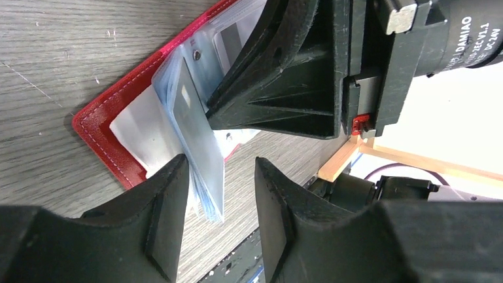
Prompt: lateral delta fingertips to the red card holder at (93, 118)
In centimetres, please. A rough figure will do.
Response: 6 centimetres left

